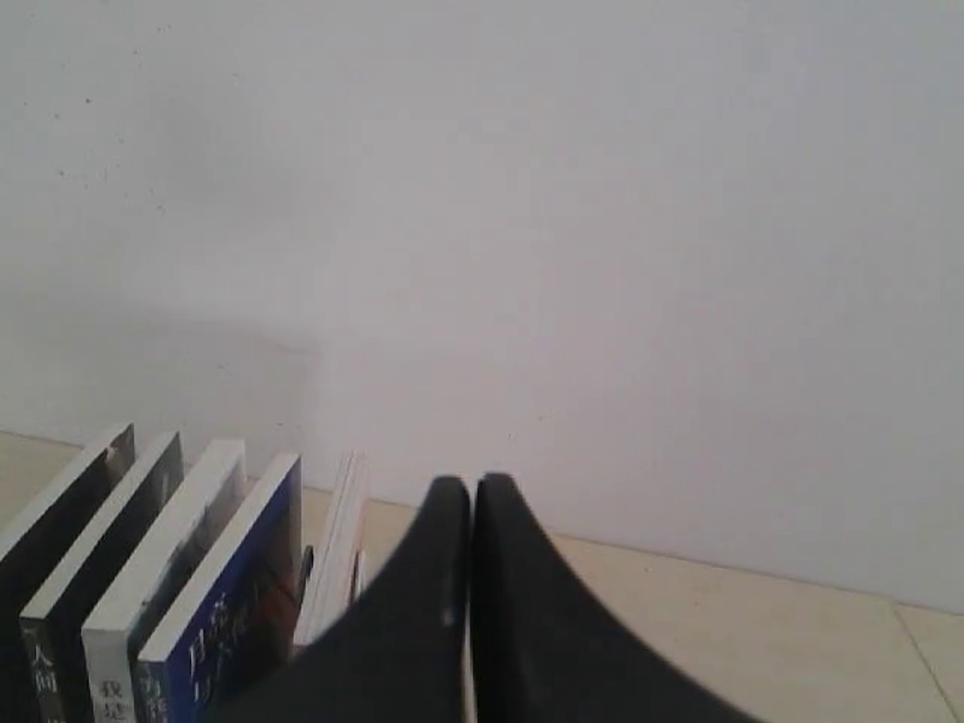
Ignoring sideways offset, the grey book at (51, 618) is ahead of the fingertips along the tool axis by 14 centimetres.
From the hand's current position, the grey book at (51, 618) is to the left.
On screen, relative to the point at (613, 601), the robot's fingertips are higher.
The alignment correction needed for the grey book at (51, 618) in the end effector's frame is 17 centimetres to the left and 14 centimetres down.
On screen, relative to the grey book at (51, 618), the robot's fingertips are higher.
